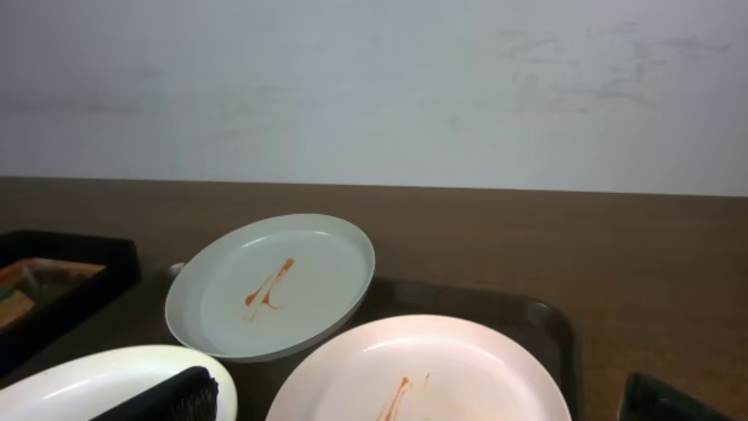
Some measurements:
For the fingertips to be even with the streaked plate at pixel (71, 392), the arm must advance 6.0 in.
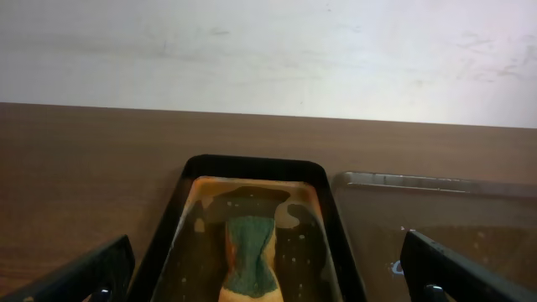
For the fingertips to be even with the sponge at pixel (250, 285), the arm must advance 3.7 in.
